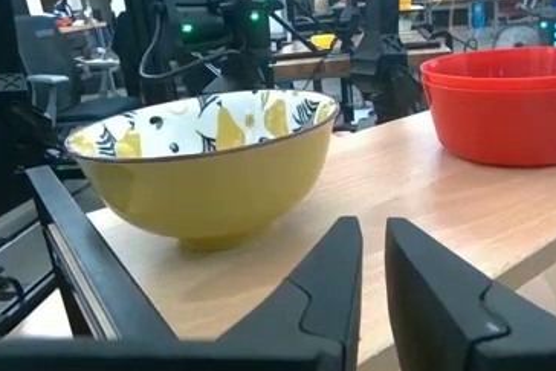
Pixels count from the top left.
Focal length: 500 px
direction to move the patterned yellow bowl at 203,162 to reach the red bowl at 526,101, left or right: right
Vertical direction in the photo, the patterned yellow bowl at 203,162 to the red bowl at 526,101: up.
Pushing the patterned yellow bowl at 203,162 to the red bowl at 526,101 moves it, in depth from the camera, farther
